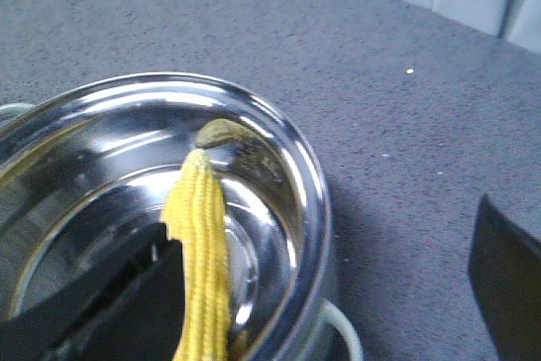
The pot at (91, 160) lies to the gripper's left.
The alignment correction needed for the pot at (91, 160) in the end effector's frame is 164 millimetres left and 80 millimetres down.
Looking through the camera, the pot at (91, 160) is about 351 millimetres away.
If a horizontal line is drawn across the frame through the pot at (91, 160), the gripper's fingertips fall below it.
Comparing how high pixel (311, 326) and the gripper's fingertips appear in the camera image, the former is lower.
